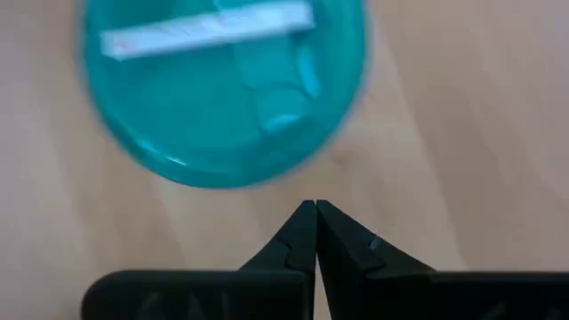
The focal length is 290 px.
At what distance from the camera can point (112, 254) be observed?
15.4 centimetres

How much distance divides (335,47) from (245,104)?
0.173 feet

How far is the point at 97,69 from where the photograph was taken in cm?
15.1

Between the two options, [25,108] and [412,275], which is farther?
[25,108]

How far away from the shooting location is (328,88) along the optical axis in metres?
0.143

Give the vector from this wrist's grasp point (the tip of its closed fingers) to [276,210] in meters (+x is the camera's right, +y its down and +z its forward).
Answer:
(-0.016, 0.006, 0.040)

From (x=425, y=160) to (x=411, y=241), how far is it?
4.1cm

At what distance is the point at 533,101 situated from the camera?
0.141 m

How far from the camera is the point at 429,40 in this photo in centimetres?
14.4

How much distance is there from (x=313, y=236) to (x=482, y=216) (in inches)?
4.45

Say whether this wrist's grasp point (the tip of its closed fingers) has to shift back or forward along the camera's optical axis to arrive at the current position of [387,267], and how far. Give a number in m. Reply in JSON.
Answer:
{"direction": "back", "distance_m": 0.050}

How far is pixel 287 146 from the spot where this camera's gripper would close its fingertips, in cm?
4.6

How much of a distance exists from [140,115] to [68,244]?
82 mm

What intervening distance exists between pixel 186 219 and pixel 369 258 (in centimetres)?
11.4

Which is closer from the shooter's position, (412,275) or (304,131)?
(412,275)

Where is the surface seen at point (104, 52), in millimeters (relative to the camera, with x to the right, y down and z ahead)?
(-96, -58, 150)

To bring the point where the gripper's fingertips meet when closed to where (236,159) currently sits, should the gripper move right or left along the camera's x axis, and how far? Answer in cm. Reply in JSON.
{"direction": "left", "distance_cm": 3.6}

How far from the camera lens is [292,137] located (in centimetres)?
14.5

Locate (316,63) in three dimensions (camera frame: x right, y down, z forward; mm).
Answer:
(15, -49, 143)

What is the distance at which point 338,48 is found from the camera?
0.142m

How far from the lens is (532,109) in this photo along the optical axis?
0.141 meters

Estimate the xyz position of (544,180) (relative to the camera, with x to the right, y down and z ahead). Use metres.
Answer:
(0.127, 0.009, 0.141)

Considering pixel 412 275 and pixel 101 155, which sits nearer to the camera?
pixel 412 275

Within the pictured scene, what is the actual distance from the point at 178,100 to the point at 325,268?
0.112 meters

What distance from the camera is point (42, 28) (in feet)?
0.515
